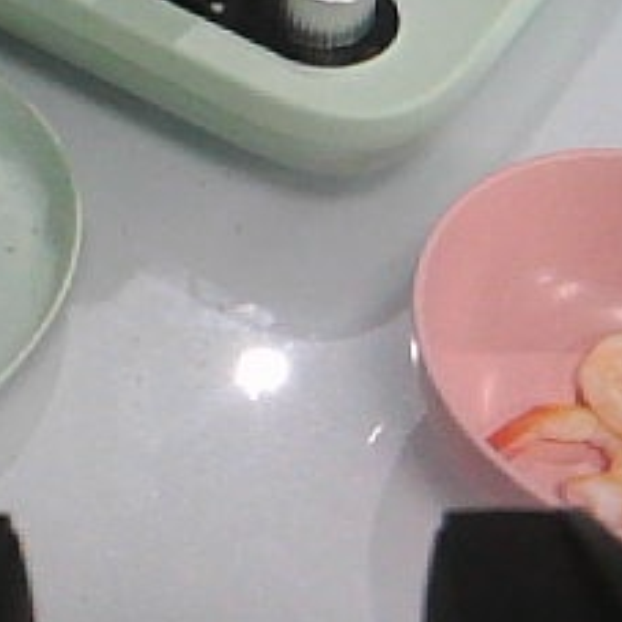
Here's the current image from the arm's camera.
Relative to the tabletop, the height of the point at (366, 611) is zero centimetres.
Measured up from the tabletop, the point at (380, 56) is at six centimetres.
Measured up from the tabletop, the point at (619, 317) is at two centimetres.
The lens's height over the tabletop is thirty-five centimetres.
